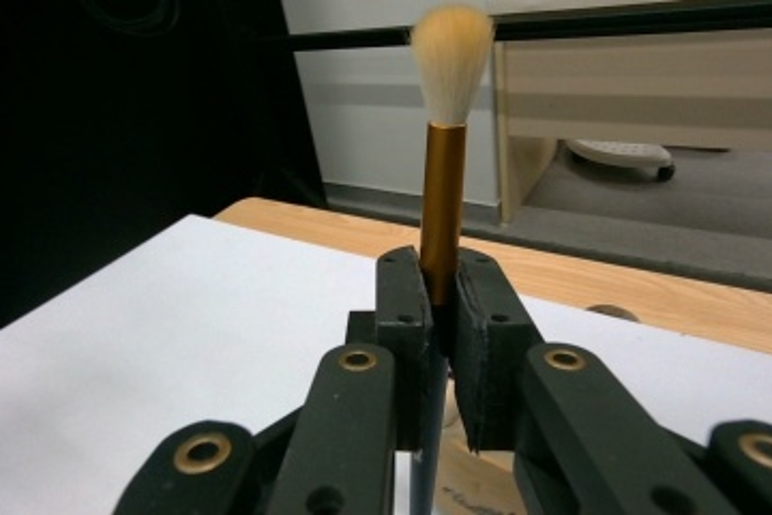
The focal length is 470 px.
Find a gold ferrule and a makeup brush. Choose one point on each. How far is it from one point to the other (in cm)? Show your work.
Gold ferrule: at (444, 166), depth ≈ 8.9 cm
Makeup brush: at (453, 28), depth ≈ 7.8 cm
Offset in the image plane ≈ 2.1 cm
Depth offset = 8.9 - 7.8 = 1.1 cm
Straight-line distance = √(offset in the image plane² + depth offset²) = √(2.1² + 1.1²) = 2.4 cm
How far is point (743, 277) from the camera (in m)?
1.253
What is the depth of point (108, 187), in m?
1.250
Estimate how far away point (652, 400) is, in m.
0.303
